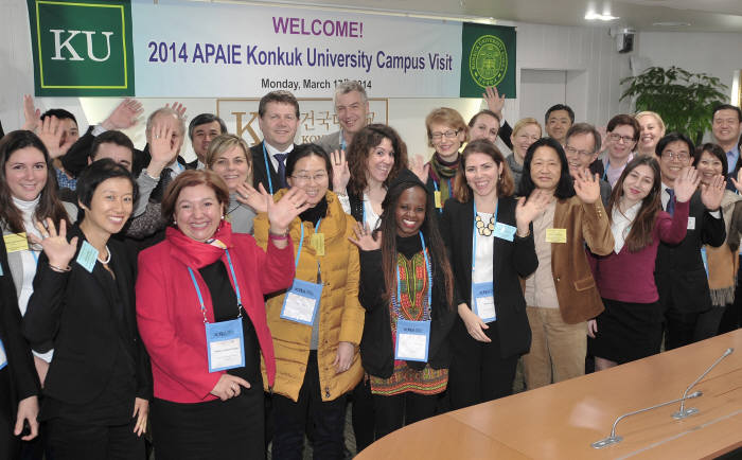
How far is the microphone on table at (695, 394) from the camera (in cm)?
228.6
